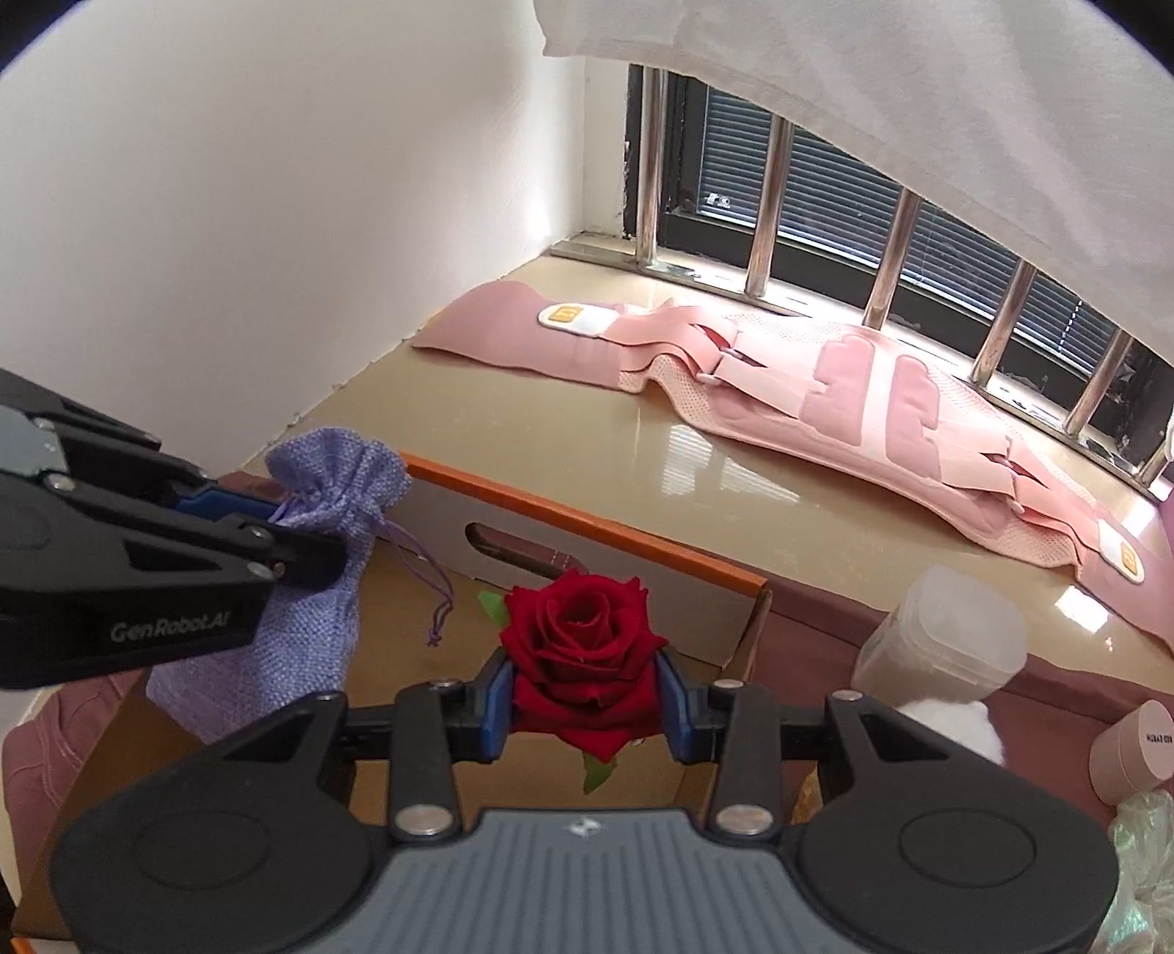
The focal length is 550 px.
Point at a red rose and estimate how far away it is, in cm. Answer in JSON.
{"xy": [580, 643], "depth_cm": 13.4}
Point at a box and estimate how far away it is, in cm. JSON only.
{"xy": [503, 538], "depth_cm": 26.4}
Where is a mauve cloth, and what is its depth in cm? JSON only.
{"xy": [797, 647], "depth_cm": 27.4}
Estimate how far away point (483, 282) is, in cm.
54.7
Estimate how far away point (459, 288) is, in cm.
52.0
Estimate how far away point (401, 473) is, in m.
0.191
